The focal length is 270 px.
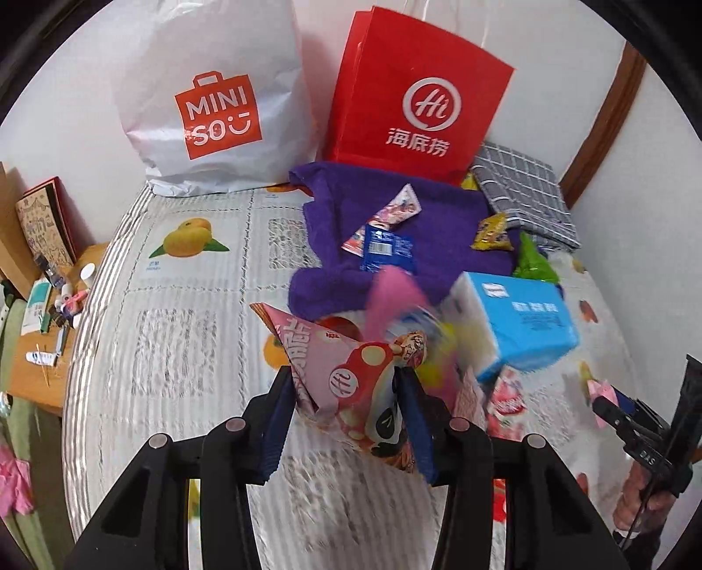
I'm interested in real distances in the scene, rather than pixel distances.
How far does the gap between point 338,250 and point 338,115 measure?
0.214m

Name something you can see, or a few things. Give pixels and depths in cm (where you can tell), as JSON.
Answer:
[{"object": "white Miniso bag", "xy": [210, 96], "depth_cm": 19.5}, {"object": "purple towel", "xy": [438, 205], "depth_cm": 38.7}, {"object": "pink-and-red Hi snack bag", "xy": [351, 376], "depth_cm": 10.0}, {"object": "cluttered wooden side table", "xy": [38, 337]}, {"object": "red Hi paper bag", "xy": [417, 91], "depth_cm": 25.7}]

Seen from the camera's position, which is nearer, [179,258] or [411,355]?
[411,355]

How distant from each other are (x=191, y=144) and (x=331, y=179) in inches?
7.23

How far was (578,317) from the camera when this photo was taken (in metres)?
0.331

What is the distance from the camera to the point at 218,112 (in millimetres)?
216

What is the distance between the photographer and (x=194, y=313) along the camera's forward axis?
20.4 cm

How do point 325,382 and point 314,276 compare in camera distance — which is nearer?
point 325,382

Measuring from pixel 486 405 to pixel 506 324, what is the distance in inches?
2.69

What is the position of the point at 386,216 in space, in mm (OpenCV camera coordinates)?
(46, -99, 293)

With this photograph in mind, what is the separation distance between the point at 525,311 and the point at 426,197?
0.248 meters

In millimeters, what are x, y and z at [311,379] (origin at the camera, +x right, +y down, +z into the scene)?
(-13, 29, 100)

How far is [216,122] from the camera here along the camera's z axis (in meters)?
0.223

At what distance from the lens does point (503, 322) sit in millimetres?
197

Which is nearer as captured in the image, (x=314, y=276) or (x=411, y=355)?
(x=411, y=355)

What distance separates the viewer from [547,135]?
41.4cm

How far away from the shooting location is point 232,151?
0.836 ft

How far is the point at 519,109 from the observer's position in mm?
365
